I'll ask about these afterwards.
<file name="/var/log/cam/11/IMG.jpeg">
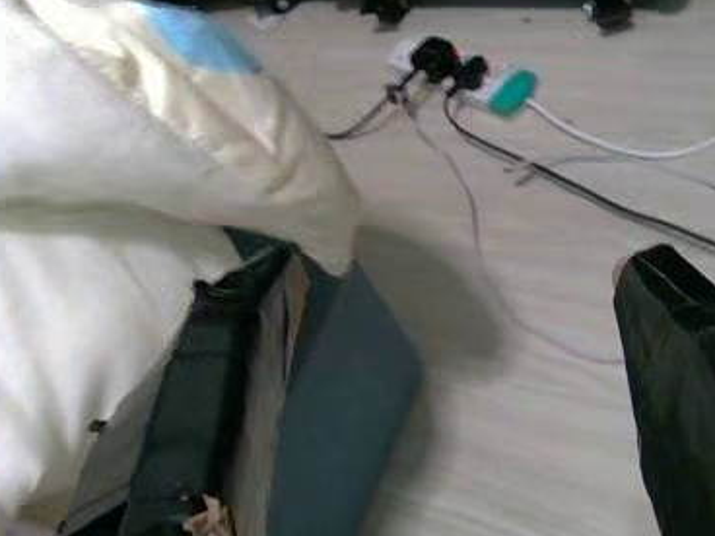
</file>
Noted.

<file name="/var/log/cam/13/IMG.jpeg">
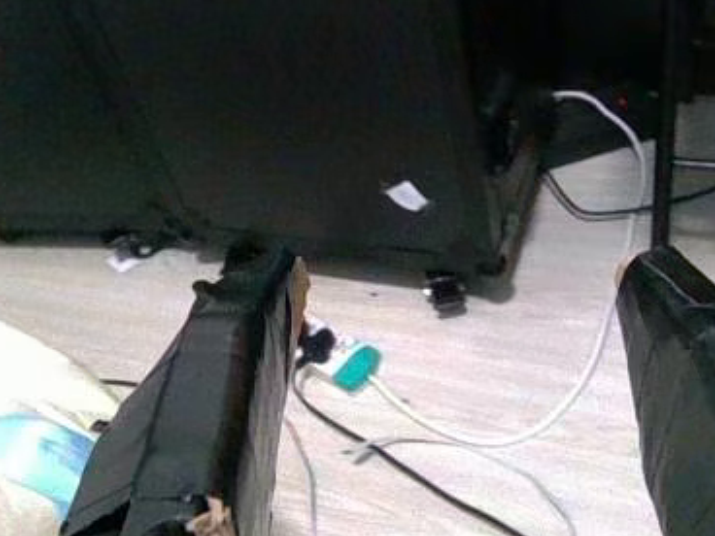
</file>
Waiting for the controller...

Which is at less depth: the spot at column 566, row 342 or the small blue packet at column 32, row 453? the small blue packet at column 32, row 453
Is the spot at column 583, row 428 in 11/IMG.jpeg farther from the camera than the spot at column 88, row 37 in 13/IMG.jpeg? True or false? false
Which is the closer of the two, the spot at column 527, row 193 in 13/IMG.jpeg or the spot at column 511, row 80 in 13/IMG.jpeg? the spot at column 511, row 80 in 13/IMG.jpeg
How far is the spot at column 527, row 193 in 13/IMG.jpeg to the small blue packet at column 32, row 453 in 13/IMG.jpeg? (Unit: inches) about 28.5in
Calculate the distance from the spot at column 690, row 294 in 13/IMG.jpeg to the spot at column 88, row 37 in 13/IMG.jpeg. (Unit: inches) about 33.7in
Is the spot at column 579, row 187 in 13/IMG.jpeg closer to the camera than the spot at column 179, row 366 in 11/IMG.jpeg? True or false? false
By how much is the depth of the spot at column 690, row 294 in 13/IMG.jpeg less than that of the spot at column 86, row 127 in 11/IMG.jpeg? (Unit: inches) 7.9in
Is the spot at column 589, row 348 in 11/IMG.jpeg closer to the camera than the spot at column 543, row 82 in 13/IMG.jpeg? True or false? true
